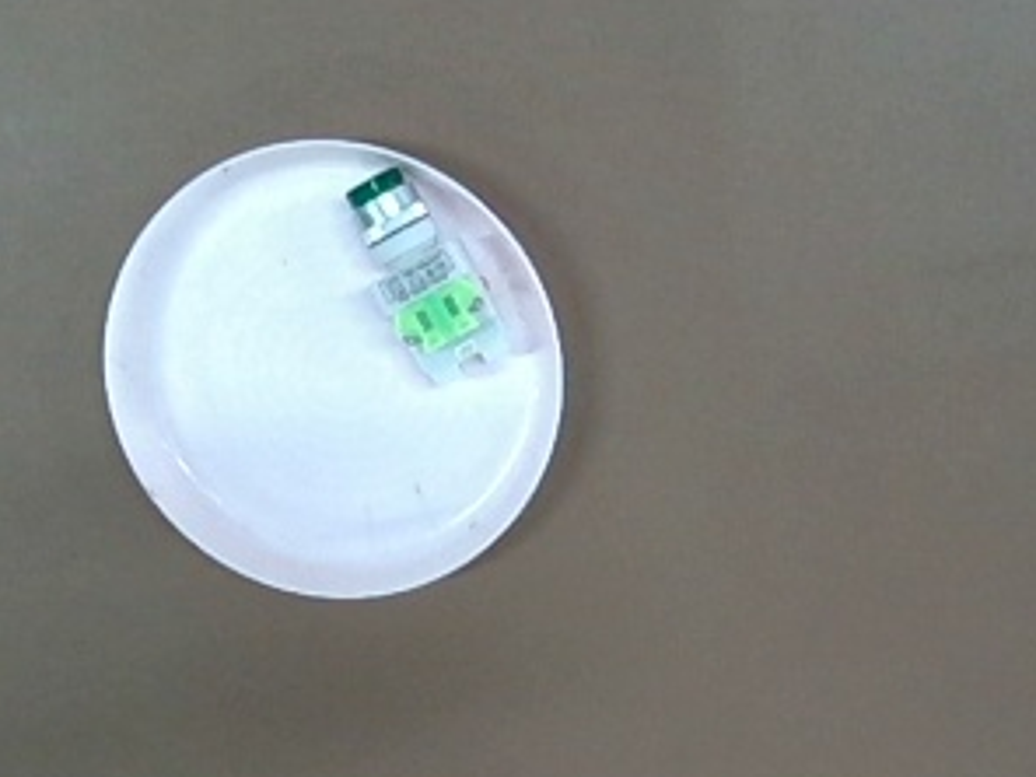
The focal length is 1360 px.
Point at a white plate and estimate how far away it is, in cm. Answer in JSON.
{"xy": [285, 432], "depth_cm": 56.1}
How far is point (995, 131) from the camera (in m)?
0.515
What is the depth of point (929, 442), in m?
0.548
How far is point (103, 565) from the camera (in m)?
0.584
